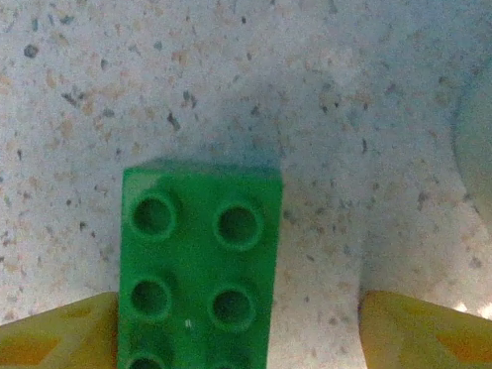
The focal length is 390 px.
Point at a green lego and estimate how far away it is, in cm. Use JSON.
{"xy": [200, 223], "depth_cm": 7.7}
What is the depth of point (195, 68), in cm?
9.2
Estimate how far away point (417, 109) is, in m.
0.088
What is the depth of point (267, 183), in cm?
7.7
